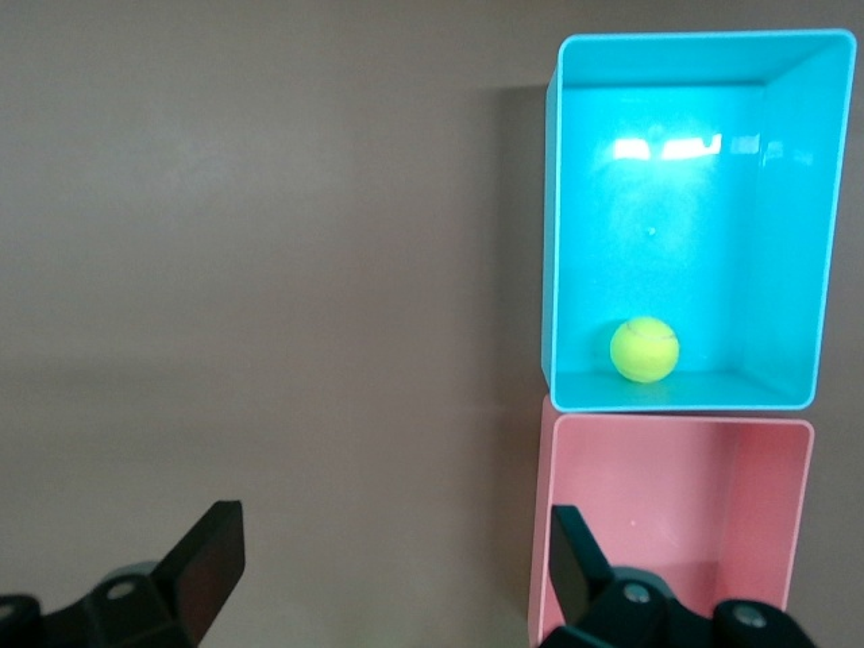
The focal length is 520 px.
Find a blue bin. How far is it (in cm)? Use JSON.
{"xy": [694, 145], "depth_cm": 53.3}
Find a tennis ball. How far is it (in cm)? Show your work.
Pixel: (643, 350)
Opposite edges: (610, 350), (678, 350)
Span in the image = 678 - 610 = 68 px
Physical span: about 6.4 cm
Depth = focal length * physical span / span in the image = 520 * 6.4 / 68 = 48.9 cm
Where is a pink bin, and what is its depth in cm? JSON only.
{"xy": [691, 500], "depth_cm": 59.7}
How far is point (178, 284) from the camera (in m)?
0.565
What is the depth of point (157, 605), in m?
0.104
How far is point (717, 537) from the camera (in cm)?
60.6
